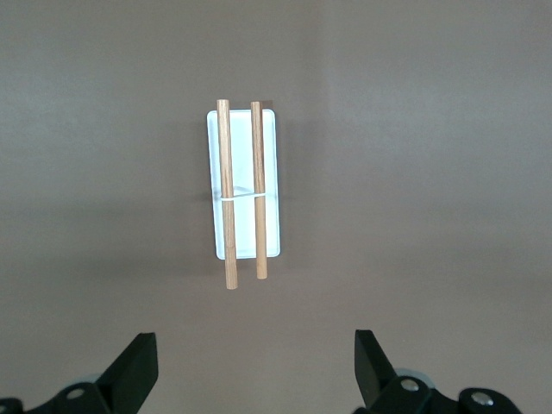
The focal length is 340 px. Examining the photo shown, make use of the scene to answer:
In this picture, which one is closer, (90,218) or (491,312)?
(90,218)

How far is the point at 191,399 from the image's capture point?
1.969 ft

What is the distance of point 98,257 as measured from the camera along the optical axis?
21.46 inches

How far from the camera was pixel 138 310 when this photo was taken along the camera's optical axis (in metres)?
0.56

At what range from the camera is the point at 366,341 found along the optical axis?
136 mm

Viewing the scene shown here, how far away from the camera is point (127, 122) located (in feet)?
1.69

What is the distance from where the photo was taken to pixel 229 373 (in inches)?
23.54

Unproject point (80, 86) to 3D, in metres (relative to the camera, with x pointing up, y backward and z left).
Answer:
(0.188, -0.502, 0.300)

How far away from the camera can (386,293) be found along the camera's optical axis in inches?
23.54

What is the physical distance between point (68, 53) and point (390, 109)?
503 millimetres

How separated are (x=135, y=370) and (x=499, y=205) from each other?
0.65 m

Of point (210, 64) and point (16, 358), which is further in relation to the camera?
point (16, 358)

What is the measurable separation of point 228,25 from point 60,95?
27.5cm

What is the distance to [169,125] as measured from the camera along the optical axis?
1.710ft

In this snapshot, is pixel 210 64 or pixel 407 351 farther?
pixel 407 351

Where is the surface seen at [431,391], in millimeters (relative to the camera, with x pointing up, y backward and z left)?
(-56, -103, -47)

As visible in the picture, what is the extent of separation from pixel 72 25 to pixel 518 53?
2.303ft
